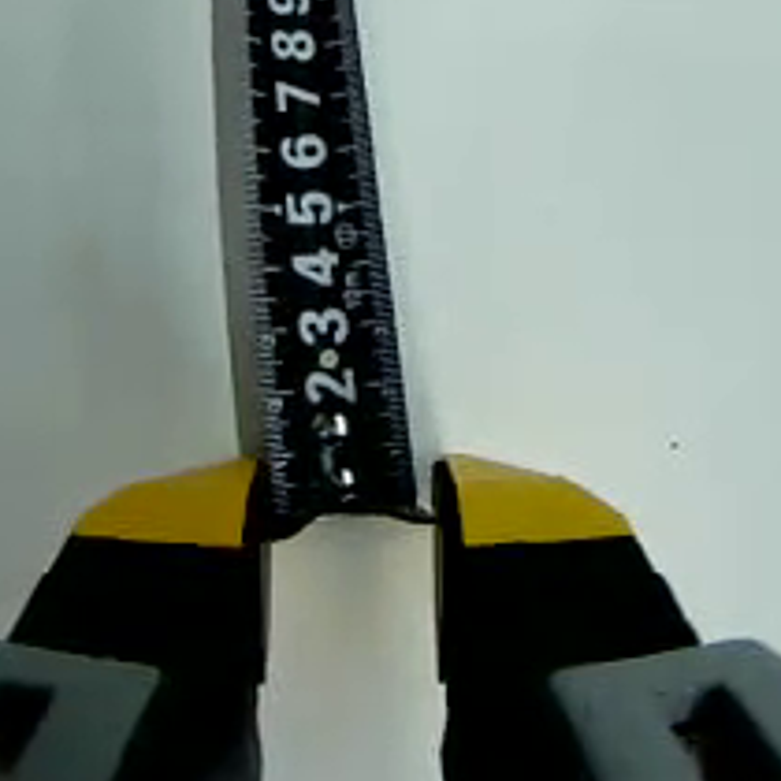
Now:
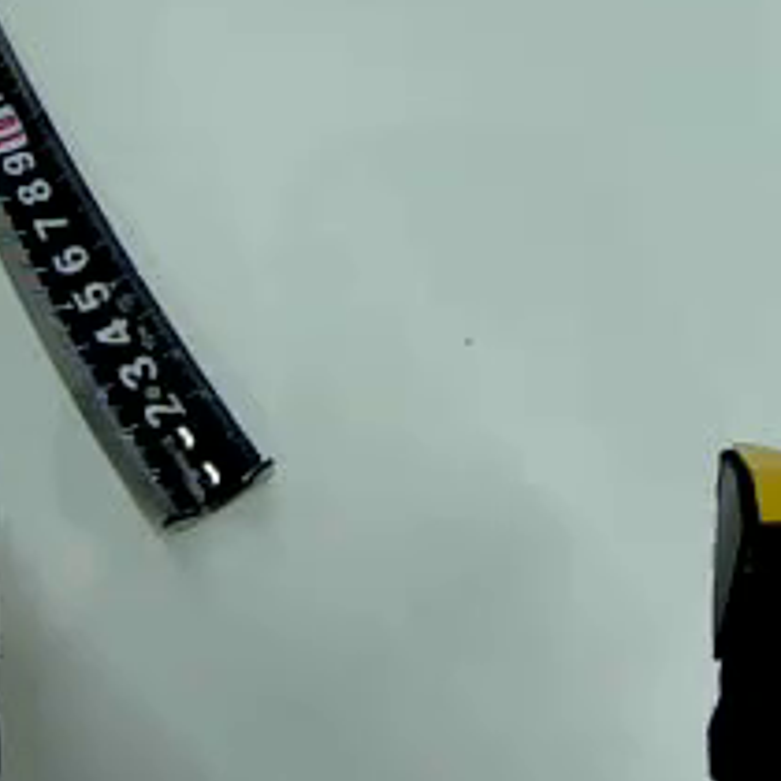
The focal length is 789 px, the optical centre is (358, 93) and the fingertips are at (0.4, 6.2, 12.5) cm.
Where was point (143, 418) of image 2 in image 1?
[301, 377]
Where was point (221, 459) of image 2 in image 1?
[368, 468]
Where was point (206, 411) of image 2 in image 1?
[379, 409]
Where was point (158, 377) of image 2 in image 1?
[343, 343]
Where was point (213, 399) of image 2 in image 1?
[393, 397]
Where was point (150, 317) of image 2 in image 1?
[368, 267]
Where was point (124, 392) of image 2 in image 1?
[294, 343]
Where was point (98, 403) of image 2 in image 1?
[255, 336]
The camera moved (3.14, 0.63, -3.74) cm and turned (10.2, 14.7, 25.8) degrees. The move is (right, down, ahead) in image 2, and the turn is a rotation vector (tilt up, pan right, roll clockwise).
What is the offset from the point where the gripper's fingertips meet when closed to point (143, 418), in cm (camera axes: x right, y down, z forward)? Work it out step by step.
In image 1: (301, 377)
Lens distortion: too large to triangulate
Estimated depth ≈ 14.3 cm
Right of the camera ≈ -4.3 cm
Down from the camera ≈ 6.4 cm
From the fingertips = (right, down, depth) − fingertips = (-4.3, 6.4, 14.3) − (0.4, 6.2, 12.5) = (-4.7, 0.2, 1.8) cm
Is that point where the fingertips would close? no
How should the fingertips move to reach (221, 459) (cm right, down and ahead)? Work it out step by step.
In image 1: (368, 468)
Lens distortion: significant, but it mostly cancels in the depth
Corrected for the turn = (368, 468) rotated by (-10.2, -14.7, -25.8) degrees = (376, 654)
Disparity in y = 654 − 459 = 195 px
Pixels from centre = 654 − 93 = 561 px
Depth = (focal length × move down − pixels from centre × move ahead) ÷ disparity = (789 × 0.63 − 561 × (-3.74)) ÷ 195 = (497.07 − (-2098.14)) ÷ 195 = 2595.21 ÷ 195 = 13.3 cm
Right of the camera ≈ -2.5 cm
Down from the camera ≈ 6.8 cm
From the fingertips = (right, down, depth) − fingertips = (-2.5, 6.8, 13.3) − (0.4, 6.2, 12.5) = (-2.9, 0.6, 0.8) cm
Is that point where the fingertips would close? maybe
